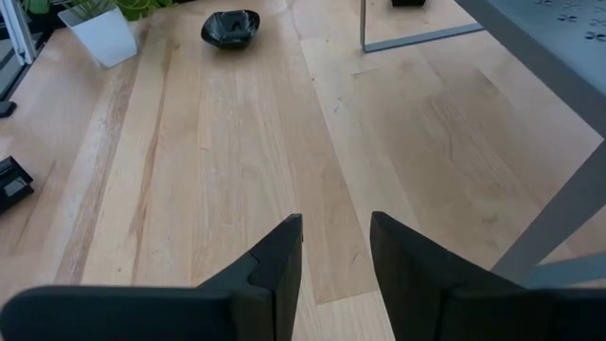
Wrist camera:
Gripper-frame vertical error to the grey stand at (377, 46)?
Go 7.0 centimetres up.
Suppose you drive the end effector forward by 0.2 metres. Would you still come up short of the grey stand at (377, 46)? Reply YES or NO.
YES.
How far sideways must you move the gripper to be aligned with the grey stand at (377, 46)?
Roughly 8.4 centimetres right.
